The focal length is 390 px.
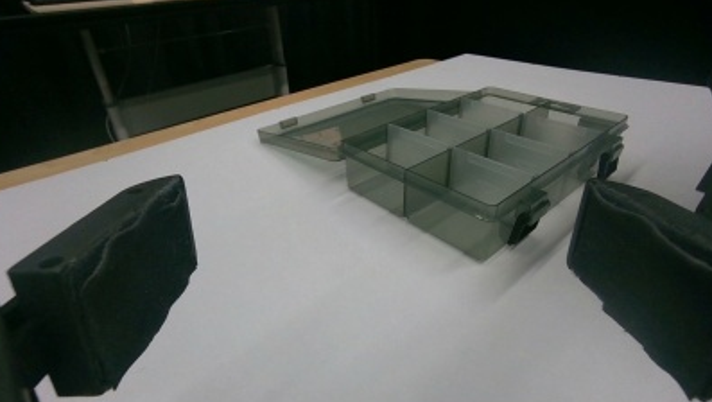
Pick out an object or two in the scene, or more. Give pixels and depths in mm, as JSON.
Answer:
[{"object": "box", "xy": [485, 171], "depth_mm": 260}]

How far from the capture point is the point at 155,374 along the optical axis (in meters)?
0.176

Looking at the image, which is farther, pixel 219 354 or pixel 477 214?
pixel 477 214

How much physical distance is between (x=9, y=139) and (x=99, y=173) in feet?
5.464

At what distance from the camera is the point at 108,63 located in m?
1.608

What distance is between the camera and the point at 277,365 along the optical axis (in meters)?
0.178

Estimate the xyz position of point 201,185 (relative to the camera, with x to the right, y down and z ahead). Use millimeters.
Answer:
(-131, -13, 331)

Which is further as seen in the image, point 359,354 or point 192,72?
point 192,72

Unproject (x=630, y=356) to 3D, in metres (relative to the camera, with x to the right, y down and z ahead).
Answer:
(0.126, 0.071, 0.176)

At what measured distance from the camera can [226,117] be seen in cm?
50.7

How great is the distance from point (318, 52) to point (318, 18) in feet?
0.500

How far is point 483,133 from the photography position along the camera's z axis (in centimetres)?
29.7

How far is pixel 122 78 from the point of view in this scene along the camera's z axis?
1.652 meters

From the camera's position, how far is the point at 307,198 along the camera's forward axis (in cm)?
30.7

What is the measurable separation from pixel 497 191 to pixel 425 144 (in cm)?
6.5

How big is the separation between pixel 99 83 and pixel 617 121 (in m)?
1.580

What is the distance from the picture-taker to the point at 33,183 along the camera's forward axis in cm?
34.5

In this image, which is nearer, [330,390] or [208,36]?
[330,390]
